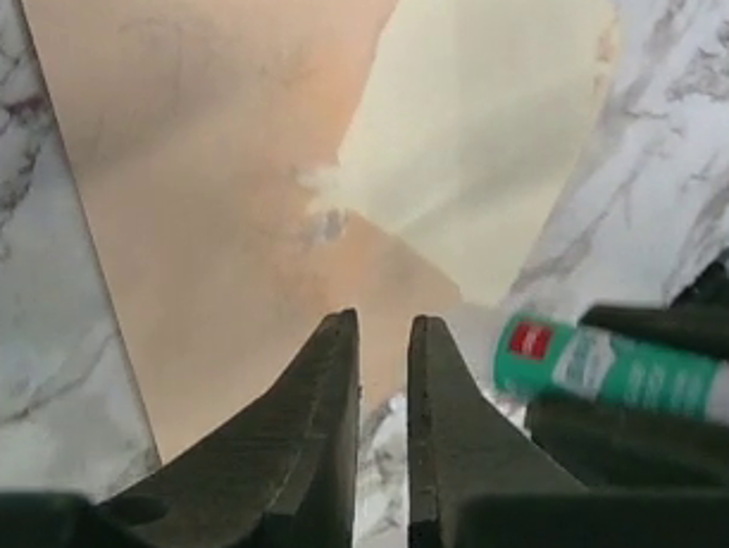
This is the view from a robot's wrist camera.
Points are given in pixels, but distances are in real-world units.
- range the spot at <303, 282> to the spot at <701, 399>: 4.0 inches
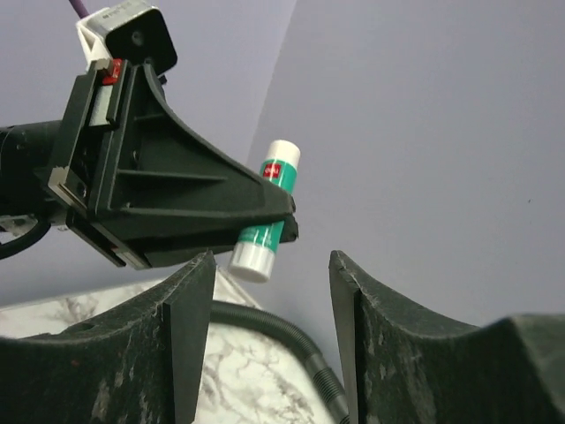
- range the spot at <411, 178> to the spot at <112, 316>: 23.2 inches
